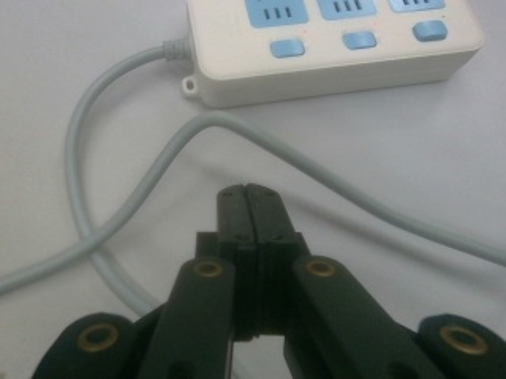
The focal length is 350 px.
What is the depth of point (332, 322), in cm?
5.6
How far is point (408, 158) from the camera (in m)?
0.20
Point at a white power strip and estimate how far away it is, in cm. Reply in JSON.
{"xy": [331, 54], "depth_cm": 18.7}
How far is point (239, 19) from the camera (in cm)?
19.4
